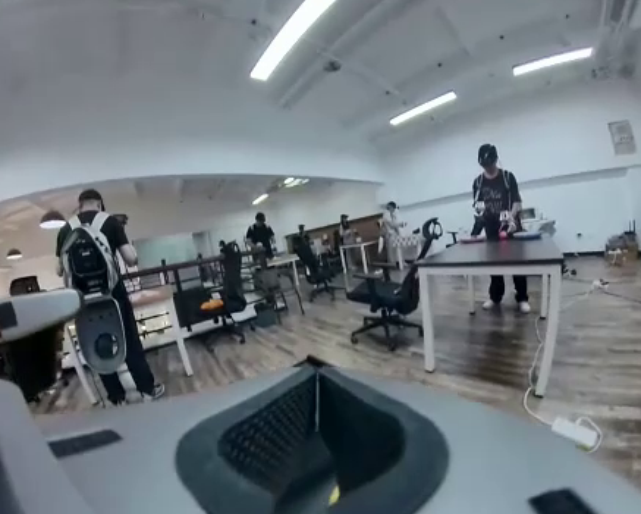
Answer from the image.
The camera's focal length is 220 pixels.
In this image, the depth of pixel 197,373 is roughly 171 cm.
From the camera, pixel 319,165 is more distant than pixel 253,323 by 122 cm.
Pixel 408,244 sits 459 cm from the camera.
Pixel 188,141 lies at roughly 258 cm from the camera.
